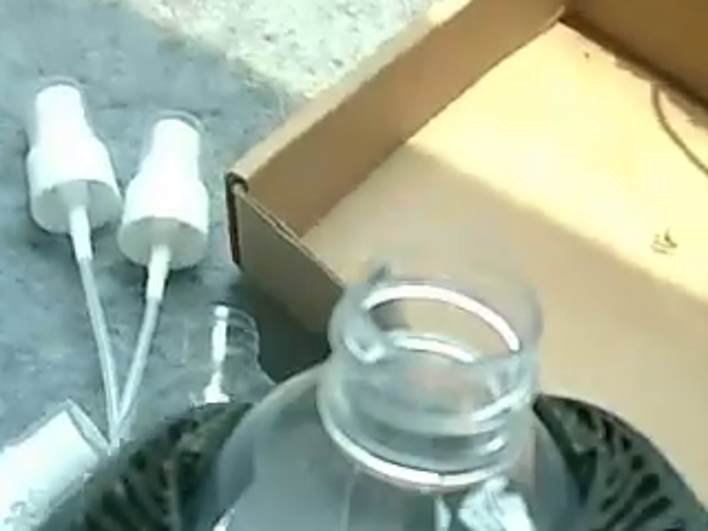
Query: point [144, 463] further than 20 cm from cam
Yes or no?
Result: No.
